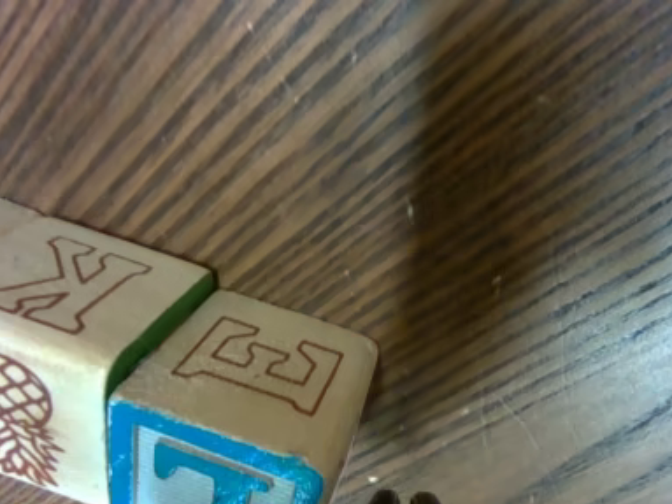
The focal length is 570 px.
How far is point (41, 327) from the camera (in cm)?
7.7
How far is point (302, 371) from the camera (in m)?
0.09
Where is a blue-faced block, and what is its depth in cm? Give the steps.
Position in the image: (234, 413)
Opposite edges: (114, 393), (338, 470)
Size in pixels = √((338 - 114)² + (470 - 393)²) = 237 px
True size ≈ 3.2 cm
Distance from the camera = focal length × true size / size in pixels = 570 × 3.2 / 237 = 7.7 cm
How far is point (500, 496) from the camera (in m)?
0.11
